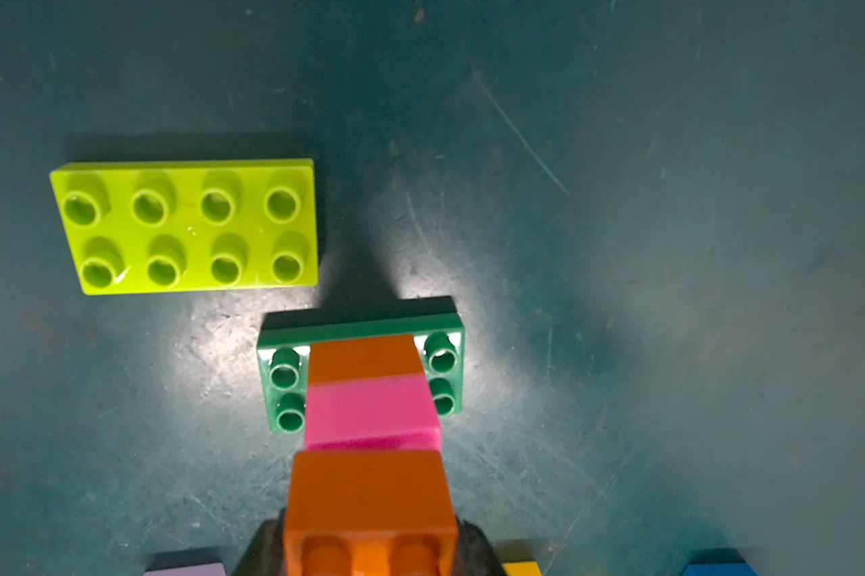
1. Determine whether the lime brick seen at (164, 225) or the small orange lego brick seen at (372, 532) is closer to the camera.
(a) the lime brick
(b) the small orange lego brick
(b) the small orange lego brick
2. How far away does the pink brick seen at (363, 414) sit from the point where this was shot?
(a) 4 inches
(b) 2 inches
(a) 4 inches
